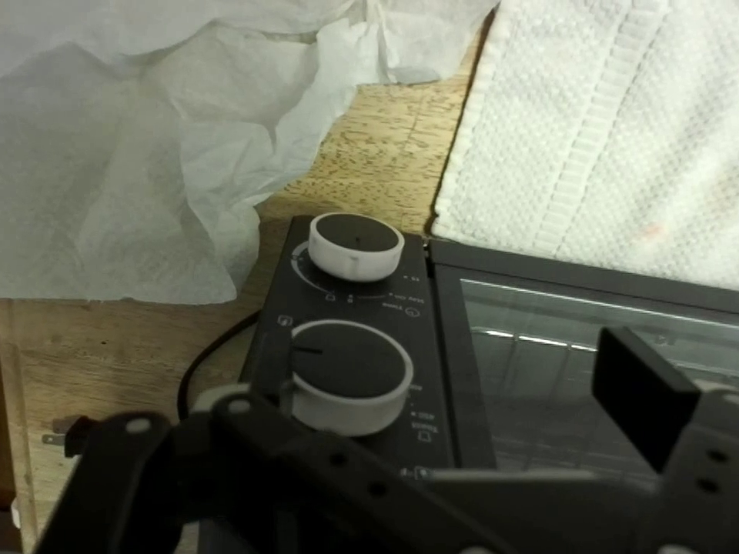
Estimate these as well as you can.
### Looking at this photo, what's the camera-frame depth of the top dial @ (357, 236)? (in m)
0.249 metres

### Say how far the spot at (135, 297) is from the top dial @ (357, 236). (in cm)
15.8 centimetres

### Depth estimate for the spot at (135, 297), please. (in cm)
32.8 centimetres

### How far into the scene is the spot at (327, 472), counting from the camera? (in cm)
8.8 centimetres

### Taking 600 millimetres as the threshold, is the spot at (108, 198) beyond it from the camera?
no

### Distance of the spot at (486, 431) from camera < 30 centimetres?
yes

